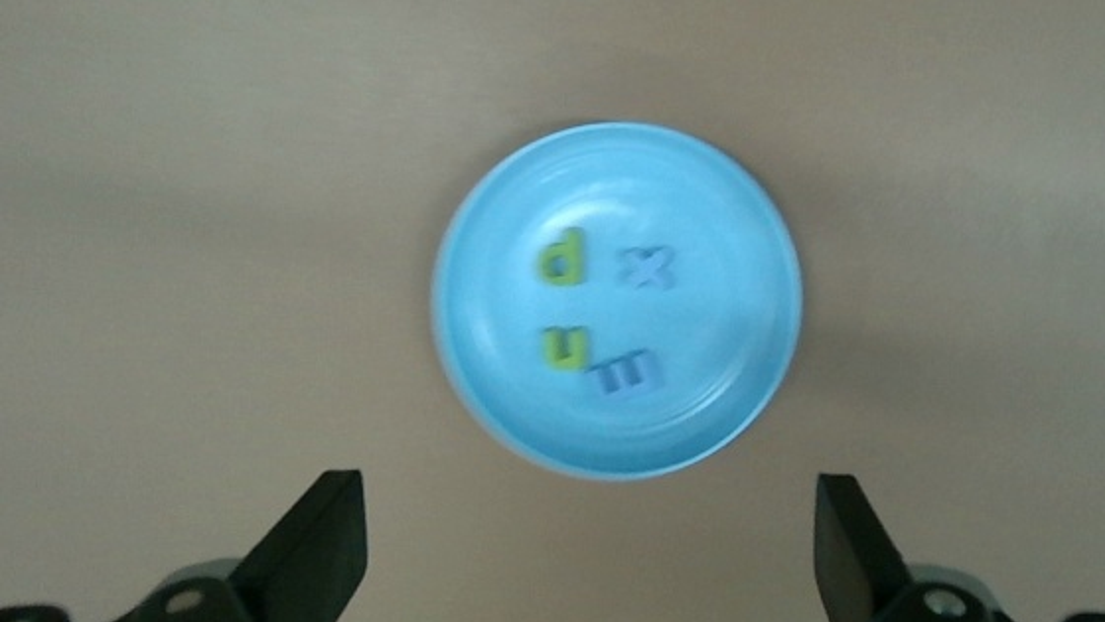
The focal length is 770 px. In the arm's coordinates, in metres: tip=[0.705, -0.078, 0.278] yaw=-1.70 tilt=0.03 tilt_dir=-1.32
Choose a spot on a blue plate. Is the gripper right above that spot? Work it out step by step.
Blue plate: at (620, 287)
Where the gripper would land: (608, 298)
Offset right in the picture ≈ 0.007 m
Offset up in the picture ≈ 0.006 m
Picture right, in the arm's axes = (cos(yaw), sin(yaw)) = (cos(-1.70), sin(-1.70)) = (-0.129, -0.992)
Picture up, in the arm's axes = (-sin(yaw), cos(yaw)) = (0.992, -0.129)
Move = offset right * picture right + offset up * picture up = 0.007 * (-0.129, -0.992) + 0.006 * (0.992, -0.129) = (0.005, -0.008) m
Target = tip + move = (0.705, -0.078) + (0.005, -0.008) = (0.710, -0.086) m
Distance to move = sqrt(0.005^2 + (-0.008)^2) = 0.009 m
Lined up (within 0.02 m)? 0.009 < 0.02, so yes
